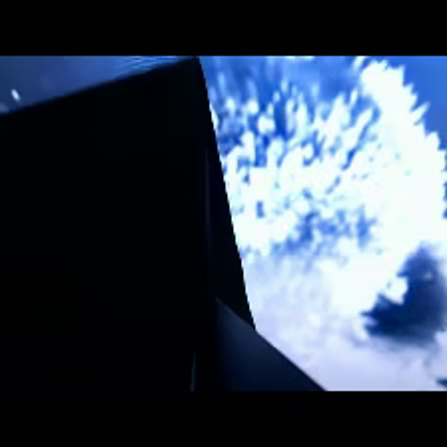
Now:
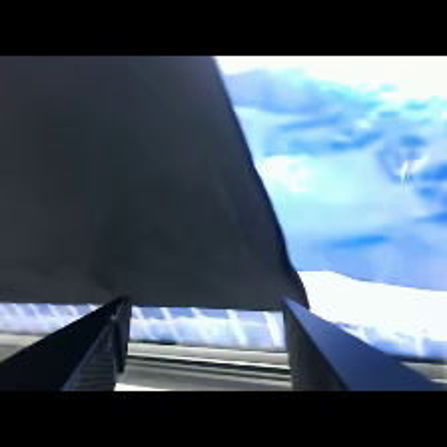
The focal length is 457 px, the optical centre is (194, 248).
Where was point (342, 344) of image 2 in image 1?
on the gripper
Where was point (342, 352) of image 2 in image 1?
on the gripper
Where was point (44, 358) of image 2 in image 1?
on the gripper
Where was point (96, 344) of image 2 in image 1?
on the gripper
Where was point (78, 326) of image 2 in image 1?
on the gripper
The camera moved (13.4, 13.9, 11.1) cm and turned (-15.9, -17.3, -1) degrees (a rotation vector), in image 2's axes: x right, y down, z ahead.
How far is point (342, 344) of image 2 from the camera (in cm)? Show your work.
Same point in image 1: it moves with the camera, so can't triangulate
Depth by eye ≈ 12.1 cm
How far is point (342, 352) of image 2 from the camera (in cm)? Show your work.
Same point in image 1: it moves with the camera, so can't triangulate
Depth by eye ≈ 11.7 cm
